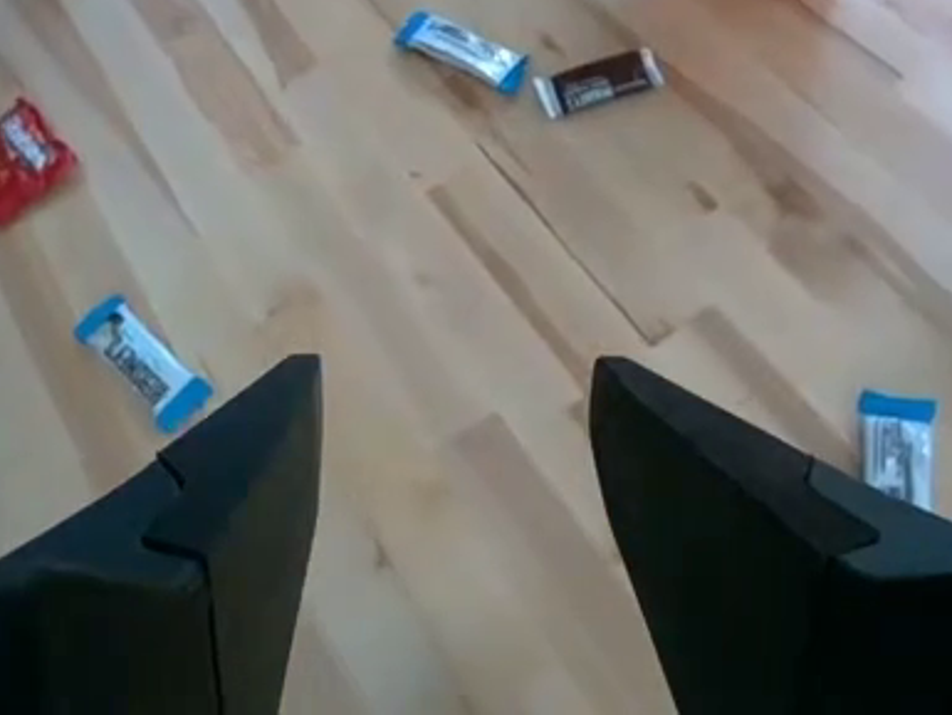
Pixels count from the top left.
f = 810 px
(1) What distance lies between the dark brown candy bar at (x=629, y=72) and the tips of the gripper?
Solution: It measures 44.2 centimetres.
